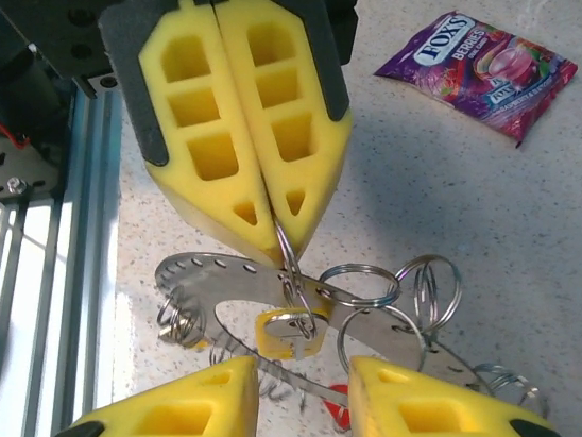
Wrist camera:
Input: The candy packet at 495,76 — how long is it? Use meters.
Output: about 0.163 m
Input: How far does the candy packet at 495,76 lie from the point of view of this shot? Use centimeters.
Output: about 40.5 cm
